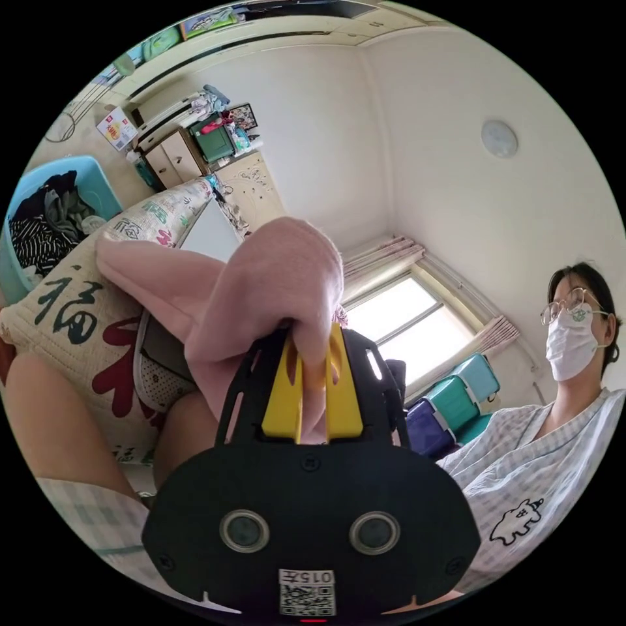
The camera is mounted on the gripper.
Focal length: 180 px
**From the camera's point of view, which is nearer: the spot at (307,181) or the spot at (377,267)?**
The spot at (307,181).

**What's the camera's distance to the spot at (259,203)? Use feet.**
6.8 ft.

**Need the farther of the spot at (398,204) and the spot at (313,154) from the camera.**
The spot at (398,204).

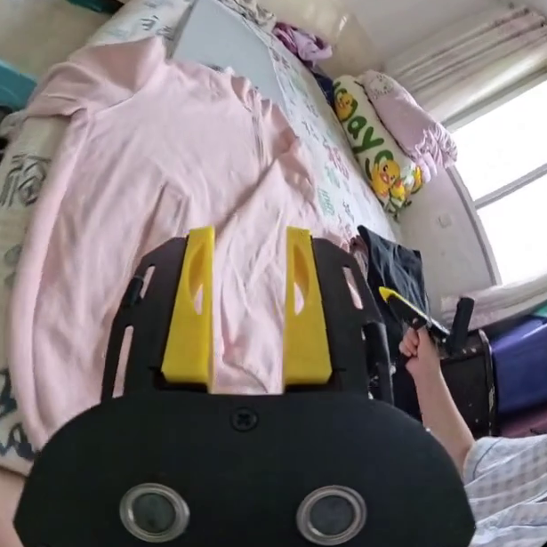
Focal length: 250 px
**From the camera's point of view, which is nearer: the spot at (106,295) or the spot at (457,270)?**
The spot at (106,295).

**What's the camera's distance to the spot at (158,161)? Use feet.**
1.0 ft.

**Need the farther of the spot at (91,319) and the spot at (384,53) from the camera.**
The spot at (384,53).

